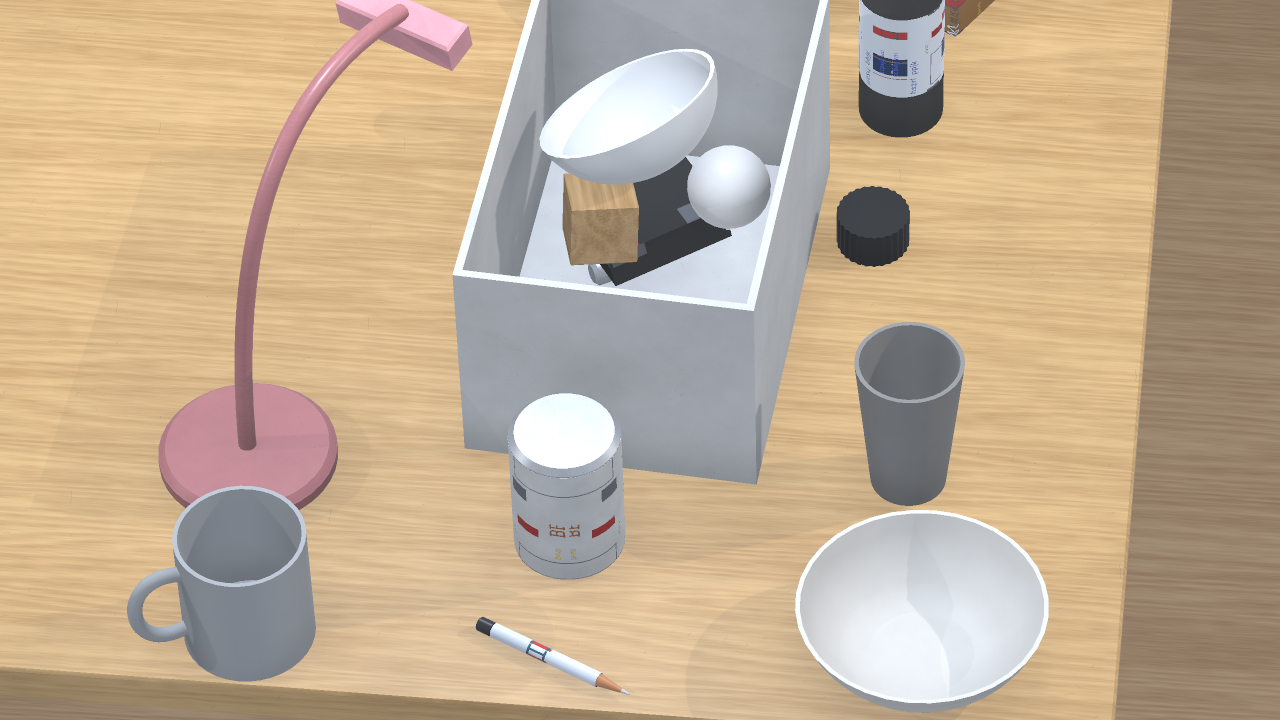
Checking: how far is the bowl at (x=634, y=118) from my camera right now? About 4.07 meters
What's the as-the-crow-flies distance from the cup at (x=909, y=408) to the pen at (x=546, y=655)? About 0.29 meters
Determine whether the spot at pixel (x=1182, y=544) or the cup at (x=909, y=408) is closer to the camera. The cup at (x=909, y=408)
What depth does the camera see the pen at (x=546, y=655) at? About 3.88 meters
Estimate how far from the lens the spot at pixel (x=527, y=346) is. About 3.93 meters
